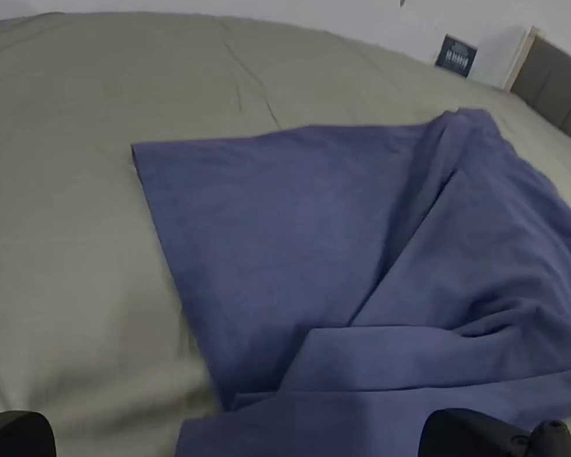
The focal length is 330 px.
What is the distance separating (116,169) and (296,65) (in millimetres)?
398

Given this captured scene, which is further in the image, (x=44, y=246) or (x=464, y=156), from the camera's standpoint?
(x=464, y=156)

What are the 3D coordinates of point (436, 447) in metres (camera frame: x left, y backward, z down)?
(-0.043, -0.070, 0.057)

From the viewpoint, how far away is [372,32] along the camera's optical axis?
1009 mm

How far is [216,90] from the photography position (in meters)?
0.381

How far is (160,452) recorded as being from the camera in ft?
0.394

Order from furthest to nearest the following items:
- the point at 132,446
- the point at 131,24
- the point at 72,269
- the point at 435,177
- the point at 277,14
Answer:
the point at 277,14 > the point at 131,24 > the point at 435,177 > the point at 72,269 > the point at 132,446

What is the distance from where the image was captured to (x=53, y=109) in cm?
28.6

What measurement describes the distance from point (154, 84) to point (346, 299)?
1.107 ft

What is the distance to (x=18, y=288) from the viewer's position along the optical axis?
151mm

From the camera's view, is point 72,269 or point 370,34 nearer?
point 72,269

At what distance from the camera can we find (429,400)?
0.152m

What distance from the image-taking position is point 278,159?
0.977 feet

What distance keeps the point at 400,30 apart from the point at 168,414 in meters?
1.279

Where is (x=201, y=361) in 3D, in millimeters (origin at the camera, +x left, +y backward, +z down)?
(42, -157, 69)

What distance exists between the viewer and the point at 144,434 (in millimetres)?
124

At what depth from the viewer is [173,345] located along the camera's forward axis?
0.159 metres

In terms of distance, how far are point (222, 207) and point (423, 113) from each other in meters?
0.442

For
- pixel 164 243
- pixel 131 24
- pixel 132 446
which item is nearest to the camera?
pixel 132 446

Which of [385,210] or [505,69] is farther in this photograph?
[505,69]

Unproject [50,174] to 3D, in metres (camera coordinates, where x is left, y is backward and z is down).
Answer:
(0.188, -0.221, -0.048)

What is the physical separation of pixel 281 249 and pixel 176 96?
0.793ft

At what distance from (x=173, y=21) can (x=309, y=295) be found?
741 mm
